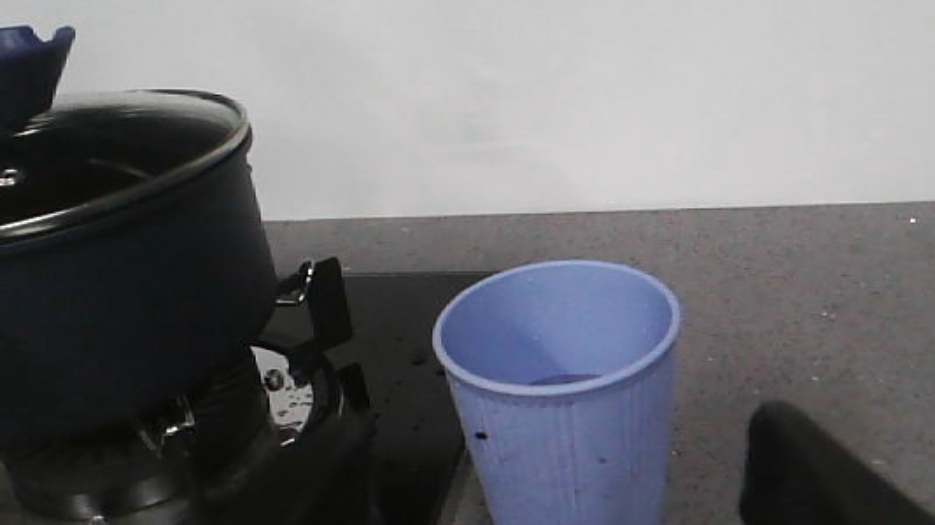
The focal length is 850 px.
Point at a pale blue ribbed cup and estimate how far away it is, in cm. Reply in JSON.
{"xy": [554, 350], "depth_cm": 33.2}
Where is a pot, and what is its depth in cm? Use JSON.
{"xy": [137, 275], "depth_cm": 29.8}
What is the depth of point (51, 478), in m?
0.35
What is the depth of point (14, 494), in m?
0.37
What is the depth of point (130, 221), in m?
0.29
